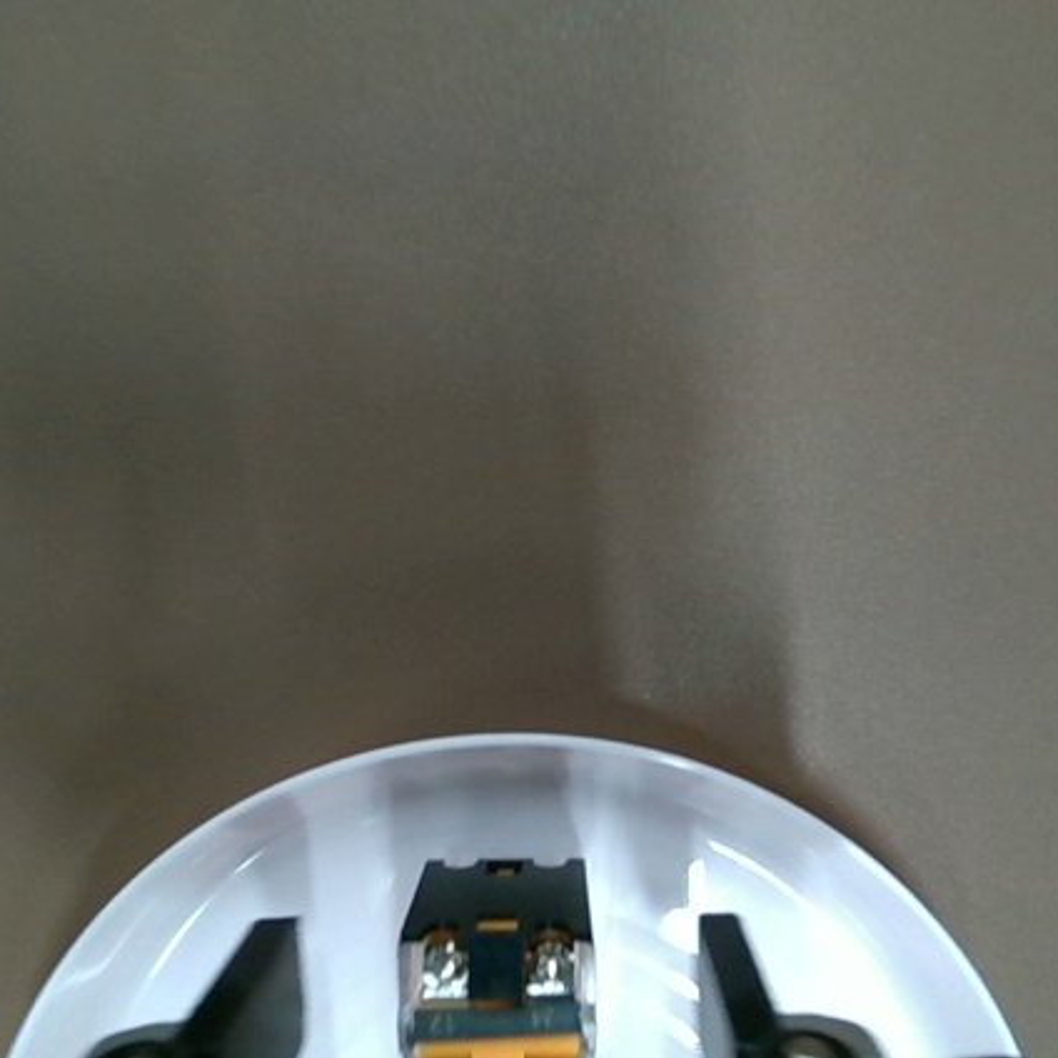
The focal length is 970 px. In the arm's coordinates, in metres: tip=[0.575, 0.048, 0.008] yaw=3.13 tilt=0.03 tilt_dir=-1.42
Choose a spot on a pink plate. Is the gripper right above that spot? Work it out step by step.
Pink plate: at (180, 912)
Where the gripper would land: (496, 954)
Error right in the picture: about -0.053 m
Error up in the picture: about 0.009 m
Picture right, in the arm's axes = (cos(yaw), sin(yaw)) = (cos(3.13), sin(3.13)) = (-1.000, 0.012)
Picture up, in the arm's axes = (-sin(yaw), cos(yaw)) = (-0.012, -1.000)
Move = error right * picture right + error up * picture up = -0.053 * (-1.000, 0.012) + 0.009 * (-0.012, -1.000) = (0.053, -0.010) m
Target = tip + move = (0.575, 0.048) + (0.053, -0.010) = (0.628, 0.038) m
Length of the move = sqrt(0.053^2 + (-0.010)^2) = 0.054 m
Lined up (within 0.02 m)? 0.054 >= 0.02, so no
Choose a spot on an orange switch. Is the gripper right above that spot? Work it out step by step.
Orange switch: at (497, 1024)
Where the gripper would land: (496, 954)
Error right in the picture: about 0.002 m
Error up in the picture: about 0.002 m
Picture right, in the arm's axes = (cos(yaw), sin(yaw)) = (cos(3.13), sin(3.13)) = (-1.000, 0.012)
Picture up, in the arm's axes = (-sin(yaw), cos(yaw)) = (-0.012, -1.000)
Move = error right * picture right + error up * picture up = 0.002 * (-1.000, 0.012) + 0.002 * (-0.012, -1.000) = (-0.002, -0.002) m
Target = tip + move = (0.575, 0.048) + (-0.002, -0.002) = (0.573, 0.046) m
Length of the move = sqrt((-0.002)^2 + (-0.002)^2) = 0.003 m
Lined up (within 0.02 m)? 0.003 < 0.02, so yes
